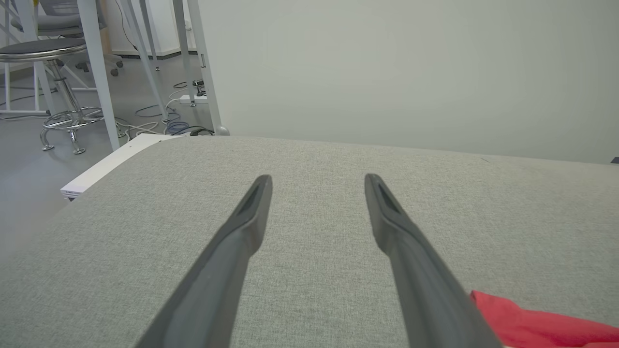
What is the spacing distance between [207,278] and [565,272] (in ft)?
1.096

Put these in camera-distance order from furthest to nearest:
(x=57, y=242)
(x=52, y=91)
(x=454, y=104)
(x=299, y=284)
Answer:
(x=52, y=91) > (x=454, y=104) > (x=57, y=242) > (x=299, y=284)

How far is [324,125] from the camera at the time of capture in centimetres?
67.6

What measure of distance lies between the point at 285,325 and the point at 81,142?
1557mm

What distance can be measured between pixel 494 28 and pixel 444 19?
0.354 ft

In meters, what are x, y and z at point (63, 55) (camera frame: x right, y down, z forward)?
(-0.996, -0.441, 0.894)

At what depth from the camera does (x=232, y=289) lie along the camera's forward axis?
0.066m

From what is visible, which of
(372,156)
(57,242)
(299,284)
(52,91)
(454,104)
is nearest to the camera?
(299,284)

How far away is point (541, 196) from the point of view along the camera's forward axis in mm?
318

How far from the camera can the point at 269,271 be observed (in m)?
0.221

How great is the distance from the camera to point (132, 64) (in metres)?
2.405

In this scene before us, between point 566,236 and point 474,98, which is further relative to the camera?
point 474,98

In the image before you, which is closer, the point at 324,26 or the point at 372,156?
the point at 372,156

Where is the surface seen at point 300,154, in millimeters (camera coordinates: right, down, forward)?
(-14, -18, 398)

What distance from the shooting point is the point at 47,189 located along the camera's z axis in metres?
0.891

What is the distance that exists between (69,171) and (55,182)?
0.072 metres

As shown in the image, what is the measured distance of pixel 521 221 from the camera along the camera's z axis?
27.6 centimetres

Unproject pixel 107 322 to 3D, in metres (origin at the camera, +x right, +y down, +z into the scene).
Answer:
(-0.166, 0.130, 0.182)

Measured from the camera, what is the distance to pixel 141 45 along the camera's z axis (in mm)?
1184

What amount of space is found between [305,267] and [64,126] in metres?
1.500

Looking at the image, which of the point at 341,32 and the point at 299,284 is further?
the point at 341,32

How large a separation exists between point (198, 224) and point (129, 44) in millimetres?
3176

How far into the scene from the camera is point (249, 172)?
13.71 inches
